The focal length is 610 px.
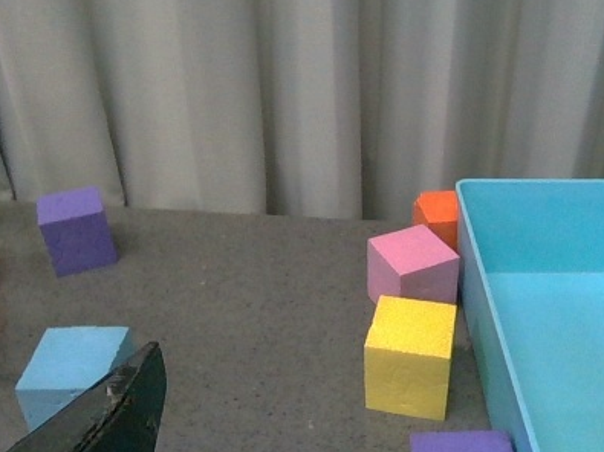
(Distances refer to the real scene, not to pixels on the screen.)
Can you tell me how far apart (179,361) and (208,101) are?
0.283 m

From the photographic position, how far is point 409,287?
1.641ft

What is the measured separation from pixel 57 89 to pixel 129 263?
200 mm

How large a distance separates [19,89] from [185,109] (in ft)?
0.560

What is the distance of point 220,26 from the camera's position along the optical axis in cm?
61.7

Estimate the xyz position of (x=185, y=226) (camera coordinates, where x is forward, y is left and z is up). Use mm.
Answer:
(700, 130, -1)

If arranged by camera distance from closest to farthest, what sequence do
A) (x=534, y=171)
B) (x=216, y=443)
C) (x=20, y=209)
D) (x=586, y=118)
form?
(x=216, y=443)
(x=586, y=118)
(x=534, y=171)
(x=20, y=209)

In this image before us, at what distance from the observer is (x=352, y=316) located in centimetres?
54.8

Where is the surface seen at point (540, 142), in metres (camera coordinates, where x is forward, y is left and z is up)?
(0.648, -0.262, 0.092)

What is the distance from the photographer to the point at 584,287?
1.842 feet

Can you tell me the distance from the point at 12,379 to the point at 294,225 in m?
0.316

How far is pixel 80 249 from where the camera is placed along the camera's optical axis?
24.48 inches

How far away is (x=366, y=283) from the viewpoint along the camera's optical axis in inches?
23.27

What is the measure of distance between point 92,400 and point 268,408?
39.3cm

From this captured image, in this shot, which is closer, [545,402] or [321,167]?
[545,402]

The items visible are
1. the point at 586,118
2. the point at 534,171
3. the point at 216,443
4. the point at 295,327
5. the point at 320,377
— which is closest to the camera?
the point at 216,443

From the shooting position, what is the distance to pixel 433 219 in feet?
1.881

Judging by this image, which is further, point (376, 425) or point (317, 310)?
point (317, 310)

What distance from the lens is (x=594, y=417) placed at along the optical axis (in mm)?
429

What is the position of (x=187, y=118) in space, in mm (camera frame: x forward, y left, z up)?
(676, 124, 118)

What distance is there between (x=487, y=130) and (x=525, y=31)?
0.389ft

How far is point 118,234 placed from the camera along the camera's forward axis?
69.4 centimetres

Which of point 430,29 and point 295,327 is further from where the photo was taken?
point 430,29
